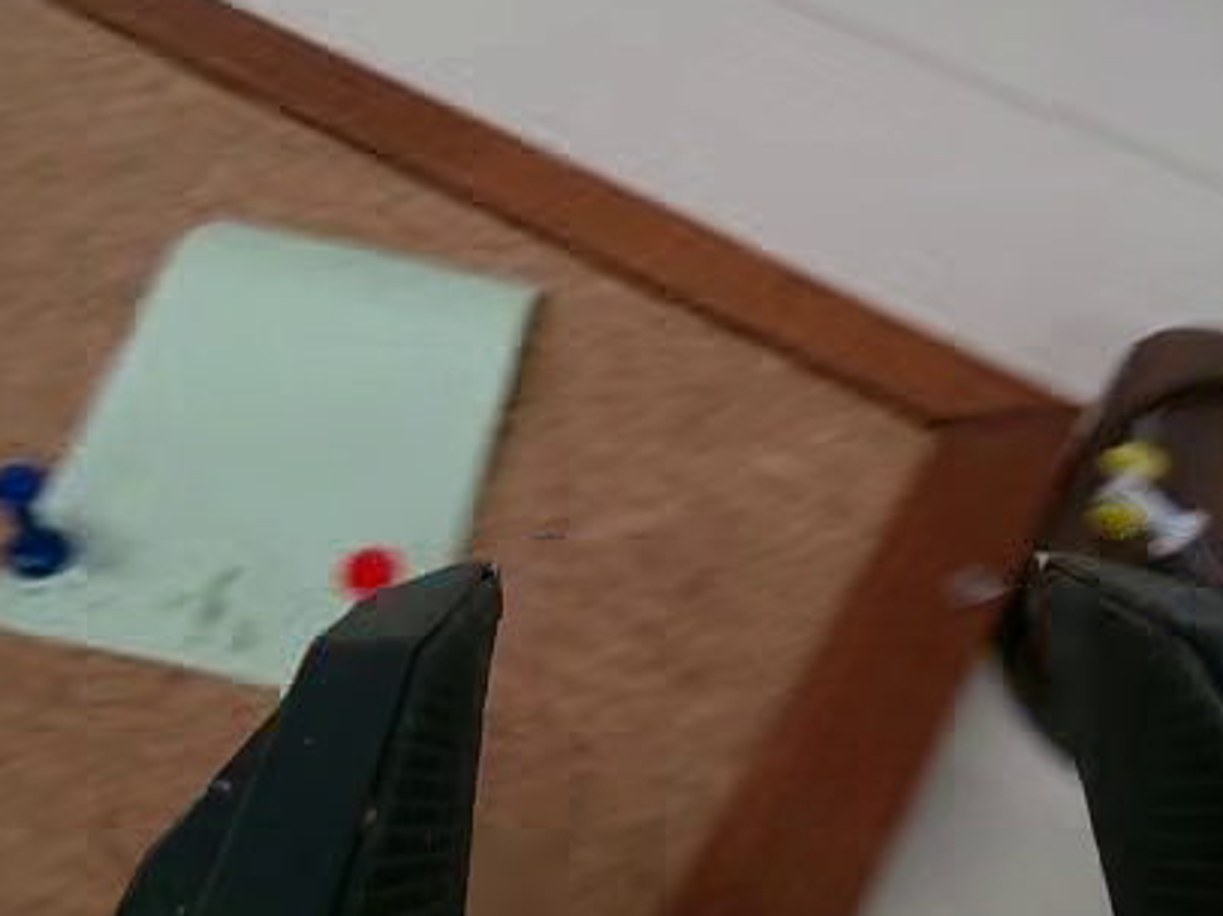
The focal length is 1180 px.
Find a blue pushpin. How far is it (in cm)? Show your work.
Position in the image: (40, 549)
Edge pixels: (5, 465), (47, 578)
Apparent size = √((47 − 5)² + (578 − 465)²) = 121 px
True size ≈ 1.4 cm
Depth = focal length × true size / apparent size = 1180 × 1.4 / 121 = 13.7 cm
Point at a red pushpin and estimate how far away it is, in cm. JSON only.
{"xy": [369, 564], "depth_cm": 13.7}
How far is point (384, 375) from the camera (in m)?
0.161
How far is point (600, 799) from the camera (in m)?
0.128
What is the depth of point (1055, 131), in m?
0.247
